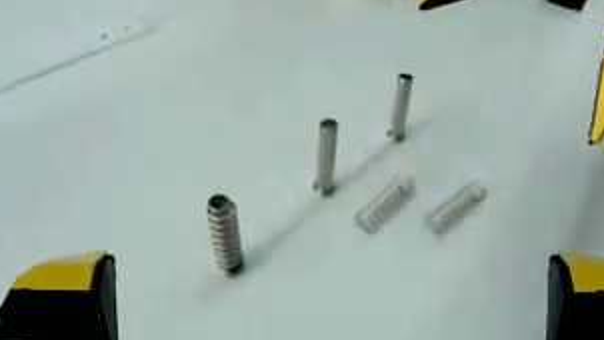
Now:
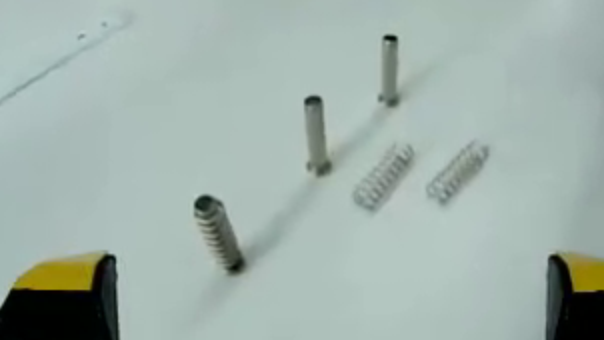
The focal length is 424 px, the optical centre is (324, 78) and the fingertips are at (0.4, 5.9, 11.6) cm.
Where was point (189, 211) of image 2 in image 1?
[200, 208]
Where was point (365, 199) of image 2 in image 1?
[365, 222]
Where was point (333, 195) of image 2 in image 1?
[335, 215]
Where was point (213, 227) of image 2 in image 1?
[222, 225]
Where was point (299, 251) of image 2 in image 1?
[299, 263]
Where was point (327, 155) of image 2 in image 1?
[334, 177]
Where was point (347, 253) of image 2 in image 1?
[345, 270]
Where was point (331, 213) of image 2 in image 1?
[332, 231]
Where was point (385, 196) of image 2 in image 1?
[385, 221]
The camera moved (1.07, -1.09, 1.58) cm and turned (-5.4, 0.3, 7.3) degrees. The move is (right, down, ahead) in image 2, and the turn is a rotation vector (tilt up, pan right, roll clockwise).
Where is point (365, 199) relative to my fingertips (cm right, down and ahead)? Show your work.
In image 1: (365, 222)
Lens distortion: too large to triangulate
Depth by eye ≈ 25.7 cm
Right of the camera ≈ 2.6 cm
Down from the camera ≈ 7.5 cm
Offset = (right, down, depth) − fingertips = (2.6, 7.5, 25.7) − (0.4, 5.9, 11.6) = (2.2, 1.6, 14.1) cm
Between the fingers? no
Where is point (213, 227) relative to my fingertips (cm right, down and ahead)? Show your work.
In image 1: (222, 225)
Lens distortion: significant, but it mostly cancels in the depth
Corrected for the turn = (222, 225) rotated by (5.4, -0.3, -7.3) degrees = (239, 193)
Parallax in y = 193 − 227 = -34 px
Pixels from centre = 193 − 78 = 115 px
Depth = (focal length × move down − pixels from centre × move ahead) / parallax = (424 × (-1.09) − 115 × 1.58) / (-34) = (-462.16 − 181.7) / (-34) = -643.86 / (-34) = 18.9 cm
Right of the camera ≈ -5.3 cm
Down from the camera ≈ 7.1 cm
Offset = (right, down, depth) − fingertips = (-5.3, 7.1, 18.9) − (0.4, 5.9, 11.6) = (-5.7, 1.2, 7.3) cm
Between the fingers? no
